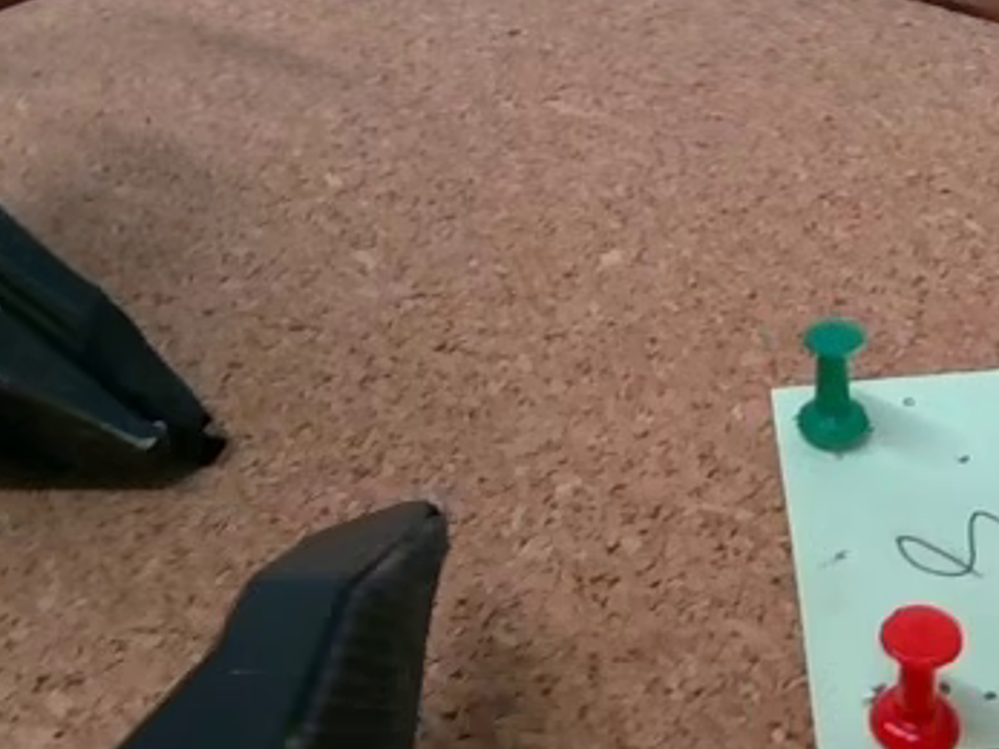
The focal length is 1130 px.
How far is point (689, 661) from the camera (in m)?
0.11
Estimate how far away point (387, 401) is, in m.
0.14
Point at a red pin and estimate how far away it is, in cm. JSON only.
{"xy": [914, 681], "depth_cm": 9.4}
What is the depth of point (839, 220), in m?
0.16
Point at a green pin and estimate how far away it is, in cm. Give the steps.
Pixel: (833, 384)
Opposite edges: (834, 318), (834, 450)
Size in the image = 450 − 318 = 132 px
Actual size ≈ 1.5 cm
Distance = focal length × actual size ÷ size in the image = 1130 × 1.5 ÷ 132 = 12.8 cm
